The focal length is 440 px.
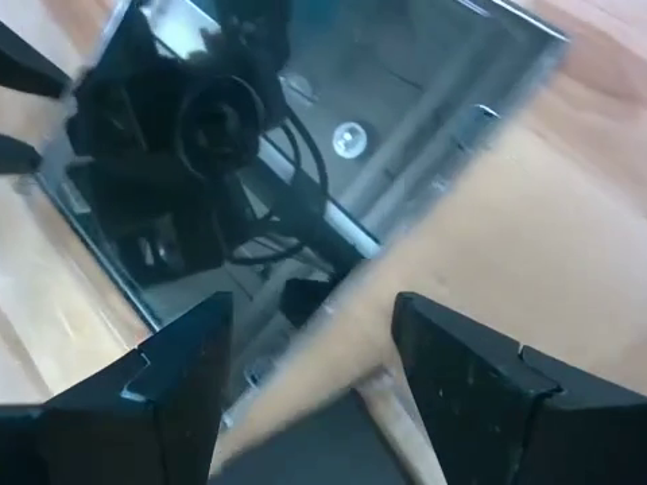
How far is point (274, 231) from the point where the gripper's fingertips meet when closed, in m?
0.029

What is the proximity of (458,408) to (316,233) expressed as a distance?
0.055m

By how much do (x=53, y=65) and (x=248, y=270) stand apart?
107 mm

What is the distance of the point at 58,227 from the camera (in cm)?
15.2

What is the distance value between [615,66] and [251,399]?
0.117m

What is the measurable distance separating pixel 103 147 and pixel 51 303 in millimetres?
61

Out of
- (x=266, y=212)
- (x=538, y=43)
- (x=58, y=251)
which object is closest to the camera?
(x=538, y=43)

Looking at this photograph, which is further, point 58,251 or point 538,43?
point 58,251

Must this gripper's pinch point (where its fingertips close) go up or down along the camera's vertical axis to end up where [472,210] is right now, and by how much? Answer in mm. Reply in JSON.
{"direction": "up", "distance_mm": 26}

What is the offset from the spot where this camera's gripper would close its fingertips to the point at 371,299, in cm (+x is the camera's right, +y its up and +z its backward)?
(1.1, 0.5, -0.2)

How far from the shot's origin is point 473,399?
0.075m

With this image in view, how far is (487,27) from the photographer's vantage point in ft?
0.333

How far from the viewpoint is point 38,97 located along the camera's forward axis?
15.4cm

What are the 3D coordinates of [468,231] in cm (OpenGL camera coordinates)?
(3.3, 0.3, -10.3)

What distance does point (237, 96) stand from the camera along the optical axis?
0.409 ft

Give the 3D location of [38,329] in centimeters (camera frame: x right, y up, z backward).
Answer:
(-10.7, -3.3, -15.5)

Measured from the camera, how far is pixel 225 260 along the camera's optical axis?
0.127 meters

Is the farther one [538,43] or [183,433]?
[538,43]

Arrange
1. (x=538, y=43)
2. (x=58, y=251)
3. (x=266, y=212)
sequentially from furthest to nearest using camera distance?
1. (x=58, y=251)
2. (x=266, y=212)
3. (x=538, y=43)

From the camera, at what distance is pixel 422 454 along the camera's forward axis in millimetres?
106

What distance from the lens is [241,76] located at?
124mm

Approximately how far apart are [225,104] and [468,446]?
10.5 cm

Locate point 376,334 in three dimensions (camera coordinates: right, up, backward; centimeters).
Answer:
(1.3, -2.3, -11.1)

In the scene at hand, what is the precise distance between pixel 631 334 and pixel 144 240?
129 millimetres

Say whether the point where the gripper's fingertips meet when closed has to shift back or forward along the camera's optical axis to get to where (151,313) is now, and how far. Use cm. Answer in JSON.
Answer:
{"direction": "forward", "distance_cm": 2.7}

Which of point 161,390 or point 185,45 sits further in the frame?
point 185,45

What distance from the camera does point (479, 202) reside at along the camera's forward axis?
10.2cm
